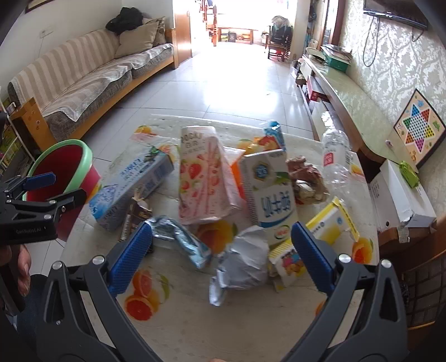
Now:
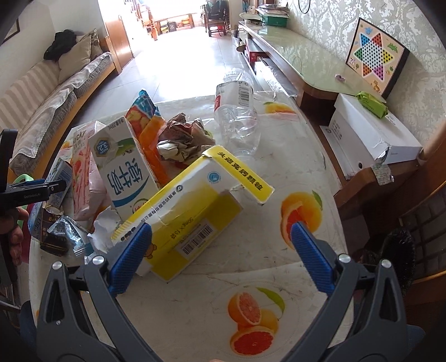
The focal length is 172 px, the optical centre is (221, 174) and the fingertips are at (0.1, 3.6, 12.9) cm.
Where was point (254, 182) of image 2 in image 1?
[353, 227]
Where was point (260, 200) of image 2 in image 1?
[356, 239]
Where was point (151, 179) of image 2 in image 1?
[295, 211]
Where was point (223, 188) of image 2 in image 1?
[342, 229]
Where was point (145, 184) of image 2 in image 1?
[290, 214]
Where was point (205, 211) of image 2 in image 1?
[332, 242]
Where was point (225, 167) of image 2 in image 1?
[343, 214]
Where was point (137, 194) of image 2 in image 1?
[283, 221]
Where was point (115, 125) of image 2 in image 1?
[275, 156]
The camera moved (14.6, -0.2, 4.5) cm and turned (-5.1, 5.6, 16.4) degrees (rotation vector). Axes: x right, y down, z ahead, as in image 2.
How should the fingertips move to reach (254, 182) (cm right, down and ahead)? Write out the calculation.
Same point in image 1: (353, 227)
Lens distortion: too large to triangulate
Depth: about 15.4 cm
Right of the camera = (x - centre x) * depth / focal length = (254 - 221) * 15.4 / 172 = 3.0 cm
Down from the camera = (y - centre y) * depth / focal length = (182 - 174) * 15.4 / 172 = 0.7 cm
Offset = (right, down, depth) - fingertips = (3.0, 0.7, 15.4) - (0.1, 3.6, 12.9) = (2.9, -2.9, 2.5) cm
Is that point where the fingertips would close? no
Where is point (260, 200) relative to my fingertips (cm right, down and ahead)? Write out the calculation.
Same point in image 1: (356, 239)
Lens distortion: too large to triangulate
Depth: about 14.3 cm
Right of the camera = (x - centre x) * depth / focal length = (260 - 221) * 14.3 / 172 = 3.2 cm
Down from the camera = (y - centre y) * depth / focal length = (200 - 174) * 14.3 / 172 = 2.2 cm
Offset = (right, down, depth) - fingertips = (3.2, 2.2, 14.3) - (0.1, 3.6, 12.9) = (3.1, -1.4, 1.4) cm
Is that point where the fingertips would close? no
